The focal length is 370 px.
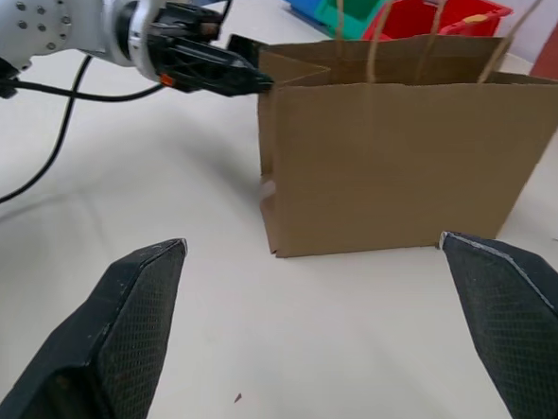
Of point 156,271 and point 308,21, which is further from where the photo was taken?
point 308,21

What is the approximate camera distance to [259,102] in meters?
0.28

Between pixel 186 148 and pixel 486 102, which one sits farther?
pixel 186 148

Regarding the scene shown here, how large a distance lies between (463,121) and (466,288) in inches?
7.39

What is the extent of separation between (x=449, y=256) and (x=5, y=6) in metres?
0.30

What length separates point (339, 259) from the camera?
11.96 inches

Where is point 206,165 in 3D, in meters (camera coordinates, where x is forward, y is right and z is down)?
(0.380, -0.074, -0.044)

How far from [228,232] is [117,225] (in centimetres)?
9.9

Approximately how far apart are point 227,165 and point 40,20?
0.19 meters

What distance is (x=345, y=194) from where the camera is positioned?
27.1cm

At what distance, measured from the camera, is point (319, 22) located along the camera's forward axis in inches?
25.51

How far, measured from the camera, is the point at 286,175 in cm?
25.7

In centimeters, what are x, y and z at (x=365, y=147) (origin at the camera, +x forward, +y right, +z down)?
(24.9, 5.8, -4.2)

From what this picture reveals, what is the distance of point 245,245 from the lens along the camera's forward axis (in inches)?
12.28

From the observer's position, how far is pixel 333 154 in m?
0.25

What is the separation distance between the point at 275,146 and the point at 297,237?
80mm

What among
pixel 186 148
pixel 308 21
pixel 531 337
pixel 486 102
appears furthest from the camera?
pixel 308 21

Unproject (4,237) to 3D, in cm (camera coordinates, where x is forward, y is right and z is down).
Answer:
(31.4, -23.4, 2.4)

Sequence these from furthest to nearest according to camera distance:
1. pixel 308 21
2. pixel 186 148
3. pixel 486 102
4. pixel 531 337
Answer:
1. pixel 308 21
2. pixel 186 148
3. pixel 486 102
4. pixel 531 337

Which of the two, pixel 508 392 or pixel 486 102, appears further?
pixel 486 102

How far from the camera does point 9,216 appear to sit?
1.079 feet

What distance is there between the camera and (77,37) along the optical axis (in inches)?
10.80

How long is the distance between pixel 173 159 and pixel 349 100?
218mm
